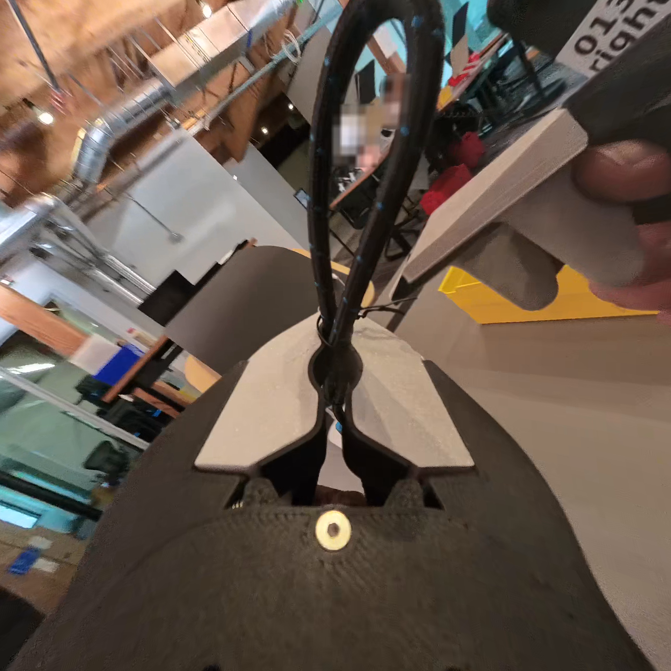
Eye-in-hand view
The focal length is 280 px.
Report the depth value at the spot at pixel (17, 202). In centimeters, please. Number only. 288
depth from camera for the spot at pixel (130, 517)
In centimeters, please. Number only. 5
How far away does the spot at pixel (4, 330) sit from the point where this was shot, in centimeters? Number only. 294
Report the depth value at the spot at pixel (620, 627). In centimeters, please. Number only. 4
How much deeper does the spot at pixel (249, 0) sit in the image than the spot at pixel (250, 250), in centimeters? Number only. 236
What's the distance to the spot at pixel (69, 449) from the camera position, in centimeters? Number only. 426
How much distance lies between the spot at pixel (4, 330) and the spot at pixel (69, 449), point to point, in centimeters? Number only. 228
